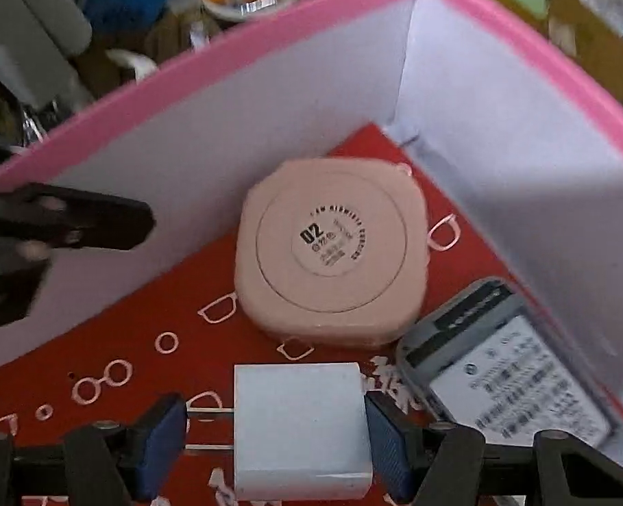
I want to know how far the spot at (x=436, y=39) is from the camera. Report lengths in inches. Somewhere near 7.7 in.
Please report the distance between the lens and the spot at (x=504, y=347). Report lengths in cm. Roughly 19.0 cm from the viewpoint.
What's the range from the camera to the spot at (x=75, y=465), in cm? It's roughly 7.4 cm from the lens.
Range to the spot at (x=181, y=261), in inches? 8.8 in from the camera.
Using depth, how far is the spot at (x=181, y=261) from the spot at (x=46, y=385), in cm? About 8.2 cm apart.
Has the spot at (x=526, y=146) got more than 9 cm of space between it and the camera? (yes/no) Yes.
